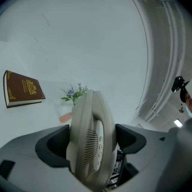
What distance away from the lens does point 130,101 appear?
3.242 feet

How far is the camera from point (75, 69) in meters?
0.360

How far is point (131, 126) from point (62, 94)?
1.534 ft

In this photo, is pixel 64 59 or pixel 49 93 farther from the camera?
pixel 49 93

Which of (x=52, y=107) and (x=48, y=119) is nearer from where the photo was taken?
(x=48, y=119)

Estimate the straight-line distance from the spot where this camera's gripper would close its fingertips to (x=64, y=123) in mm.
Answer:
415

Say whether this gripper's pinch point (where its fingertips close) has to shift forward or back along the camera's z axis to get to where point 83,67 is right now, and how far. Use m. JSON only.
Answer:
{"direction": "forward", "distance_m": 0.267}

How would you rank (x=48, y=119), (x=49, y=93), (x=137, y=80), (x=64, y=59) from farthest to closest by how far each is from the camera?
1. (x=137, y=80)
2. (x=49, y=93)
3. (x=64, y=59)
4. (x=48, y=119)

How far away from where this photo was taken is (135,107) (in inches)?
54.17

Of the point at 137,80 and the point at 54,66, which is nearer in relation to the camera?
the point at 54,66

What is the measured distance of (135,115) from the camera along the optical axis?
5.898 feet

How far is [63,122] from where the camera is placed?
14.70 inches

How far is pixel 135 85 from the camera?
0.809m

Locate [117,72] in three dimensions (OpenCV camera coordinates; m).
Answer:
(0.211, -0.232, 0.525)

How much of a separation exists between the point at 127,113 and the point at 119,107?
51.6cm

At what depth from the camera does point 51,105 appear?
36.5cm

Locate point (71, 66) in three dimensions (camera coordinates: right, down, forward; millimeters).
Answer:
(-166, -200, 337)

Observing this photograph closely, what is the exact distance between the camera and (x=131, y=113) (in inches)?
57.41

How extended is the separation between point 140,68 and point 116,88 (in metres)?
0.486

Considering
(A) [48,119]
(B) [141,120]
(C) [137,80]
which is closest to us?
(A) [48,119]

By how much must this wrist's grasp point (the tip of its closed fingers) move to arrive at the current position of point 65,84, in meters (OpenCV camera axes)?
(-0.225, -0.143, 0.270)

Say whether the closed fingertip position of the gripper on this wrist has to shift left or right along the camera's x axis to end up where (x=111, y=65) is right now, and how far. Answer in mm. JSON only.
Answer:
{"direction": "right", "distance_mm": 139}

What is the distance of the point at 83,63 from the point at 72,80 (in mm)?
144

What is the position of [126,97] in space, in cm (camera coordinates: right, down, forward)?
(50.0, 3.3, 86.3)

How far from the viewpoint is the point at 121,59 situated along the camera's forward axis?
46.8cm

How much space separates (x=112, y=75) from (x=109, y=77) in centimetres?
4.2

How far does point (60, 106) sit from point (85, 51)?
0.484 metres
